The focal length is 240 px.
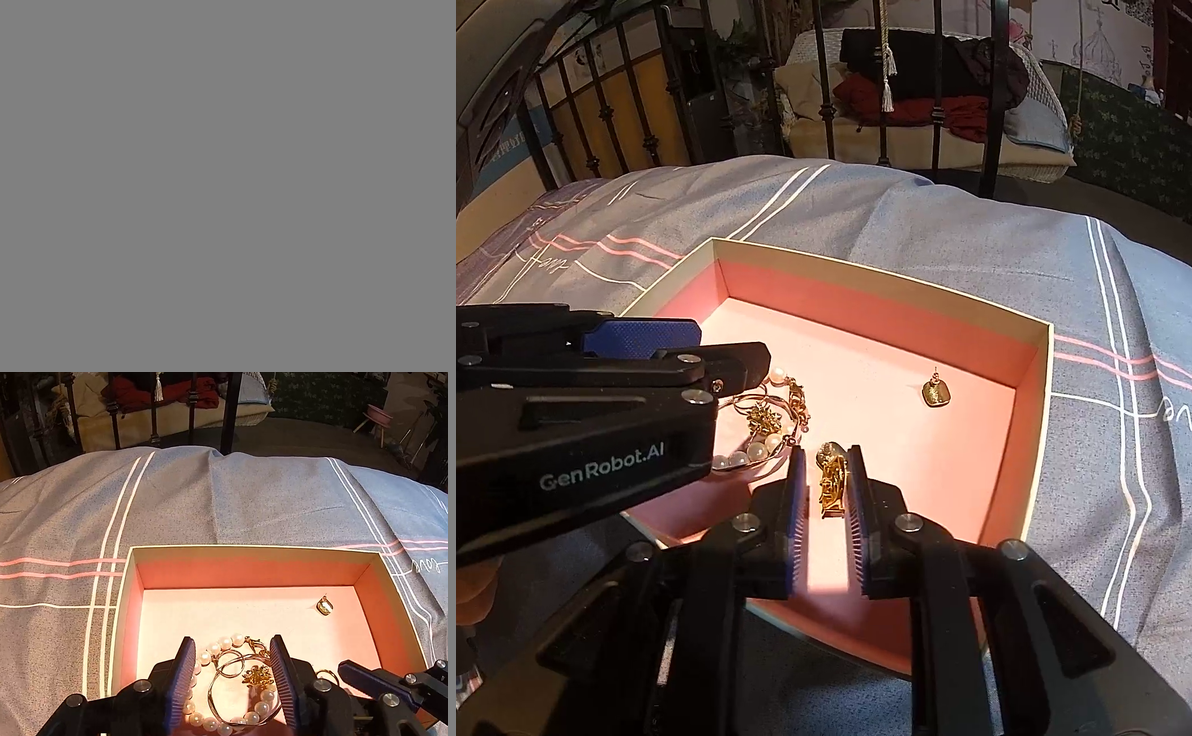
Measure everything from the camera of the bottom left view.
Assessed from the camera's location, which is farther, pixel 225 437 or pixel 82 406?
pixel 82 406

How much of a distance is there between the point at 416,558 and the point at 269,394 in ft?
4.25

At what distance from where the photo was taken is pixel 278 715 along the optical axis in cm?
12.5

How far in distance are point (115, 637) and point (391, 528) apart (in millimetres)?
328

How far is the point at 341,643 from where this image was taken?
0.534ft

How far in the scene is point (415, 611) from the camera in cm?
18.5

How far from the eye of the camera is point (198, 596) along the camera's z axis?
18.1 cm

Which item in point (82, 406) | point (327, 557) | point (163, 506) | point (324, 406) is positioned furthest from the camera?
point (324, 406)

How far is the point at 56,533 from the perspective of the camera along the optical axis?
0.628 feet

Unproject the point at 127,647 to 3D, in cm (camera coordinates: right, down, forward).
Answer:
(-5.9, 5.4, 12.6)

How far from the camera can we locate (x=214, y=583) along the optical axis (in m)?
0.18

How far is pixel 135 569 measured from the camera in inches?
6.14

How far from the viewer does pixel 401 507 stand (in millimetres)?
301

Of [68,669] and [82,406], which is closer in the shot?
[68,669]

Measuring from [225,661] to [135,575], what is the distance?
85 mm

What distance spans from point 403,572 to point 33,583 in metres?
0.39

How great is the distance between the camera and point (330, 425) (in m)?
2.17

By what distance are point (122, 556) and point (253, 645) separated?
133 mm

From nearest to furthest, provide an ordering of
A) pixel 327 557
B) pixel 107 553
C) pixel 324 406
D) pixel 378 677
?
pixel 378 677, pixel 327 557, pixel 107 553, pixel 324 406

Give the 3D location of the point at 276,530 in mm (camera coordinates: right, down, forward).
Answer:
(53, -25, 238)

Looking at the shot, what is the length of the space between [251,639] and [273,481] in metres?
0.20

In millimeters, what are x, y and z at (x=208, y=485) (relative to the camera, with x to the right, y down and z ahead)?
(-18, -79, 263)

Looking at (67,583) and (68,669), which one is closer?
(68,669)
